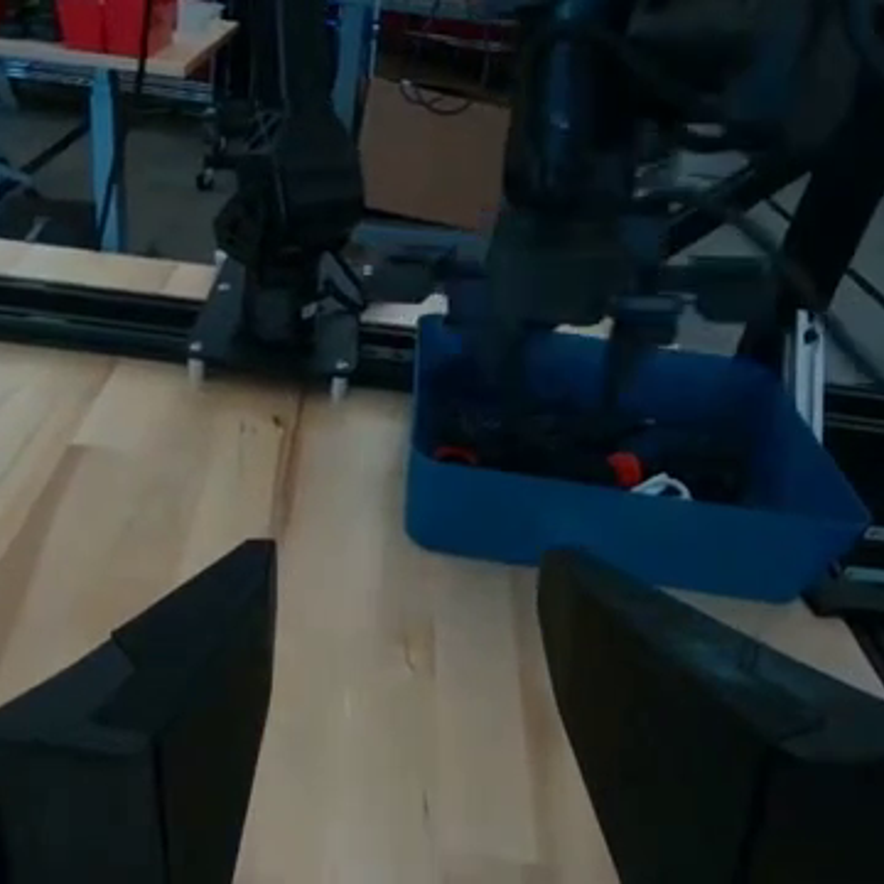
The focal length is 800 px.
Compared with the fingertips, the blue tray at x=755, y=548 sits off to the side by 8.4 in right.
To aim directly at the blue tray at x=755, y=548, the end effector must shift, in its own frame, down.
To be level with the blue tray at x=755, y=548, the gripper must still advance 11.6 in.
